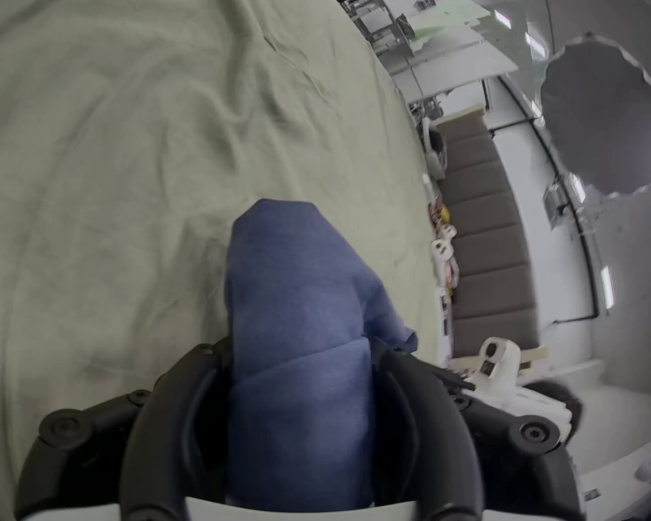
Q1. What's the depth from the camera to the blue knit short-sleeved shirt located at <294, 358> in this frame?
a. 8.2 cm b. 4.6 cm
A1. a

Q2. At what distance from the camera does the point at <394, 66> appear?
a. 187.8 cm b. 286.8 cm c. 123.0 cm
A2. b

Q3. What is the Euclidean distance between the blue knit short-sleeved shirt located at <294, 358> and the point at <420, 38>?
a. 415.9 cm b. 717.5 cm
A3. a

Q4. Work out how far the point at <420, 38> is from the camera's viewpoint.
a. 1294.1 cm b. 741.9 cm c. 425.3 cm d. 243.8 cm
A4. d

